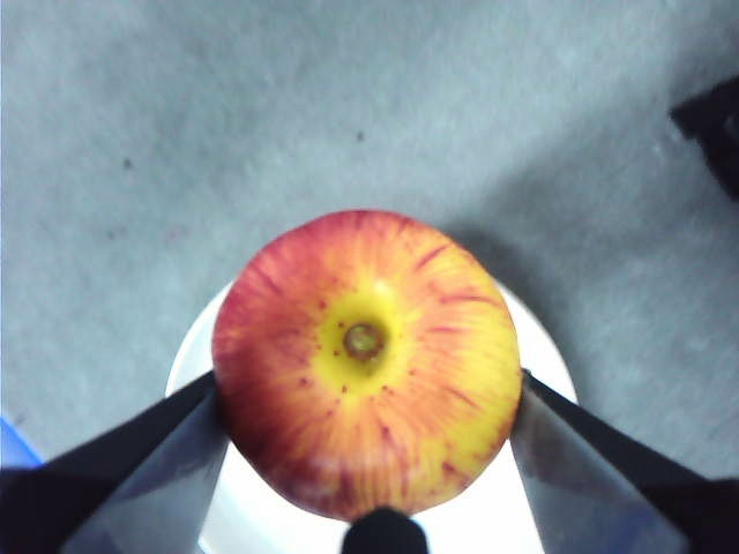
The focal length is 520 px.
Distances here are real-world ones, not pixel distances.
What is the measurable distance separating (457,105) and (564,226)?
7.9 centimetres

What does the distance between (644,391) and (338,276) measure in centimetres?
21.9

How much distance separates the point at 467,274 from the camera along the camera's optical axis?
0.109 metres

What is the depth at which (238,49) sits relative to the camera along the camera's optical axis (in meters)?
0.259

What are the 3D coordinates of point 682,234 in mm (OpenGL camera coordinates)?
(147, 20, -253)

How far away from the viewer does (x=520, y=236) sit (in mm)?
259

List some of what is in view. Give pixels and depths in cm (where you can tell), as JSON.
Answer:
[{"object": "apple", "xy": [367, 359], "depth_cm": 10.5}, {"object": "plate", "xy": [204, 336]}]

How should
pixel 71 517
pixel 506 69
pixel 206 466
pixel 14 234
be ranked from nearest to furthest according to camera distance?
1. pixel 71 517
2. pixel 206 466
3. pixel 506 69
4. pixel 14 234

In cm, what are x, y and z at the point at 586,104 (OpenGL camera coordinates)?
(9.9, 8.1, -24.9)

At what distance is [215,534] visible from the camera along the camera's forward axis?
0.275m

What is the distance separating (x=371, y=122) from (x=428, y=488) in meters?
0.197

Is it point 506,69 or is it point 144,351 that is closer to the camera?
point 506,69

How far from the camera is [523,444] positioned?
0.381 feet

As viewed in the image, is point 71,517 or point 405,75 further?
point 405,75

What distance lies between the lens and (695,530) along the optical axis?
6.5 cm

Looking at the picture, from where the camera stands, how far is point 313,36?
255 millimetres

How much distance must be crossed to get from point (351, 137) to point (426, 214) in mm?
53

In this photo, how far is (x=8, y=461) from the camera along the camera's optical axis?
302 mm
